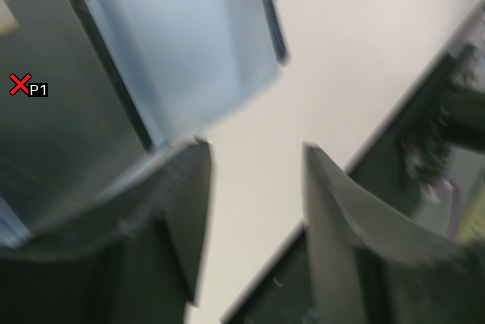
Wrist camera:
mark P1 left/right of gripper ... left
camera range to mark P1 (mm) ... 137
